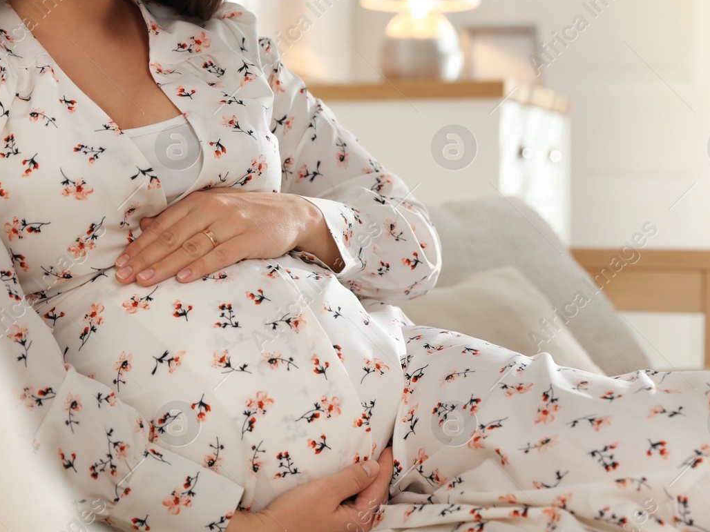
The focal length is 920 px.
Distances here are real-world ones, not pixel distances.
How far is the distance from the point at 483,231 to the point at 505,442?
0.90 meters

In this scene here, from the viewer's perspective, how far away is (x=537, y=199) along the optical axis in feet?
8.69

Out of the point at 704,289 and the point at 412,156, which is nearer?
the point at 704,289

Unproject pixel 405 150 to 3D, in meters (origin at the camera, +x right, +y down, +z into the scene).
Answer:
(0.13, -0.29, 2.35)

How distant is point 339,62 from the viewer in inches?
129

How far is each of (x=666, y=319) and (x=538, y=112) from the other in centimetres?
104

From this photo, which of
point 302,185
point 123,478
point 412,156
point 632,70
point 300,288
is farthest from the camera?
point 632,70

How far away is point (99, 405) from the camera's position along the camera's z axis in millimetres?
772

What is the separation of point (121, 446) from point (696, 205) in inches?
111

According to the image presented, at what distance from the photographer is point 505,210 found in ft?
5.65

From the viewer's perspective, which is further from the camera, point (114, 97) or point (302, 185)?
point (302, 185)

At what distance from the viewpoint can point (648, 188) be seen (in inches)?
127

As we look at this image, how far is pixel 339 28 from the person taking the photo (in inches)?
129

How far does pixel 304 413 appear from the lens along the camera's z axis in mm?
829

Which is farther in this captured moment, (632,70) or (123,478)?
(632,70)

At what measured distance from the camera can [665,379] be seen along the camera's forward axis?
0.82m

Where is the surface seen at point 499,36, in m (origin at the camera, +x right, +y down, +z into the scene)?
(0.49, -0.78, 3.19)

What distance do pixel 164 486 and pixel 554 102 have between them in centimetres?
221

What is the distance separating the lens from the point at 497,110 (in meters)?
2.27

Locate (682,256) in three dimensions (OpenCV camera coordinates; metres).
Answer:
(0.61, -0.02, 1.74)

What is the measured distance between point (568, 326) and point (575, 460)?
2.76ft

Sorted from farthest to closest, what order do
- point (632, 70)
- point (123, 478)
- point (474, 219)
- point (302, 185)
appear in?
point (632, 70)
point (474, 219)
point (302, 185)
point (123, 478)

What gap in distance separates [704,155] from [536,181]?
2.91ft
